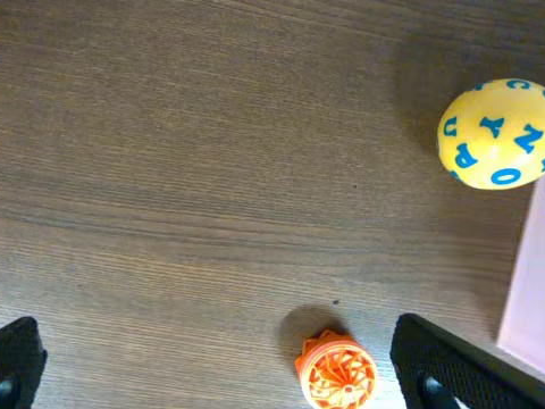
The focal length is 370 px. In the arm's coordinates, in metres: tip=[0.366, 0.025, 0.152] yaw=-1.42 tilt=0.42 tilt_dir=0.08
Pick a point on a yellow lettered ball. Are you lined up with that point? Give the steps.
Yellow lettered ball: pixel (504, 130)
Spot straight below the gripper: (213, 243)
Error right in the picture ≈ 0.160 m
Error up in the picture ≈ 0.072 m
Picture right, in the arm's axes = (cos(yaw), sin(yaw)) = (cos(-1.42), sin(-1.42)) = (0.150, -0.989)
Picture up, in the arm's axes = (-sin(yaw), cos(yaw)) = (0.989, 0.150)
Move = error right × picture right + error up × picture up = 0.160 × (0.150, -0.989) + 0.072 × (0.989, 0.150) = (0.095, -0.147) m
Goal = tip + move = (0.366, 0.025) + (0.095, -0.147) = (0.461, -0.122) m
Distance to move = √(0.095² + (-0.147)²) = 0.175 m
Lined up (within 0.02 m)? 0.175 ≥ 0.02, so no
